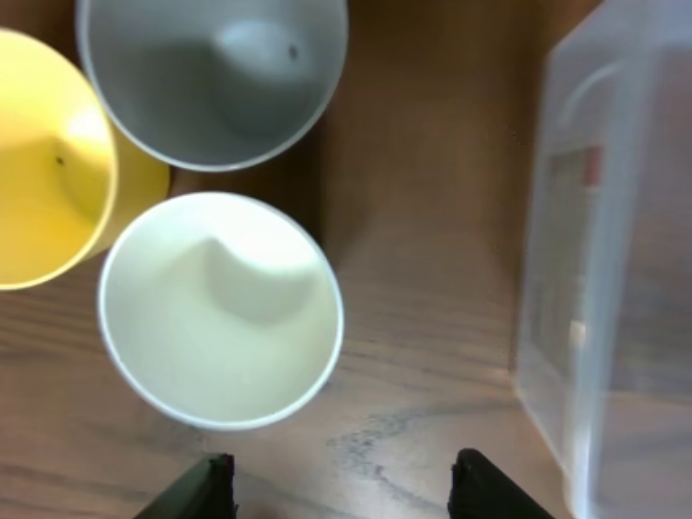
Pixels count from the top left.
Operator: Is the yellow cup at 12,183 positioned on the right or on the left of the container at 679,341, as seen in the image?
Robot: left
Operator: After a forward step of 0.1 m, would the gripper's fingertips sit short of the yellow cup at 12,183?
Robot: yes
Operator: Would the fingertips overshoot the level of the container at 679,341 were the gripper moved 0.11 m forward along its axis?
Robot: no
